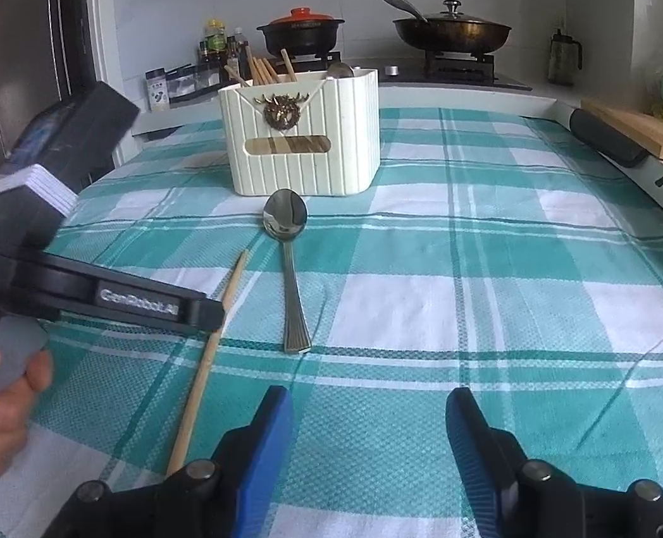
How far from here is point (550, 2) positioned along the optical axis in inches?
37.25

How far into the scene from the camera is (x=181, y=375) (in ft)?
0.701

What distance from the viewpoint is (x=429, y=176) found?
439 millimetres

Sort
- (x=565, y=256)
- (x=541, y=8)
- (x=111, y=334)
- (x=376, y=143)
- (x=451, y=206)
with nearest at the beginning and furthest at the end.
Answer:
(x=111, y=334) < (x=565, y=256) < (x=451, y=206) < (x=376, y=143) < (x=541, y=8)

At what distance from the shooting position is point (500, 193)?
391 millimetres

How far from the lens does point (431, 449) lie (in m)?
0.161

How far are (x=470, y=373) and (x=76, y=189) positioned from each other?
21.1 cm

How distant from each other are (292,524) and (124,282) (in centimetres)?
11.9

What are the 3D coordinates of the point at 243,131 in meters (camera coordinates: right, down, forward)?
(-0.097, -0.148, 0.396)

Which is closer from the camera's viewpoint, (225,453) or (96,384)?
(225,453)

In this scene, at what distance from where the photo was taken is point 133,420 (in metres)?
0.186

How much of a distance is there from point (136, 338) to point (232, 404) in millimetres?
102

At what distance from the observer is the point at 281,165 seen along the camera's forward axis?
1.341 feet

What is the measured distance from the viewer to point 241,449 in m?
0.084

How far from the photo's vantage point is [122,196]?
0.506 metres

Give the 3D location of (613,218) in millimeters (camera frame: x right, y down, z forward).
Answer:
(297, -59, 333)

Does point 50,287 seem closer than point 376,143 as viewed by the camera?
Yes

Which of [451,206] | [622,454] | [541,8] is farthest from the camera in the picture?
[541,8]

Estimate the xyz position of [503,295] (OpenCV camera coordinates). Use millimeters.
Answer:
(118, 18, 248)

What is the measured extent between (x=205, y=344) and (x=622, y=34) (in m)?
1.099

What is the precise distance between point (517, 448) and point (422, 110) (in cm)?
77.2

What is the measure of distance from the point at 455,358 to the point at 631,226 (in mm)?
281
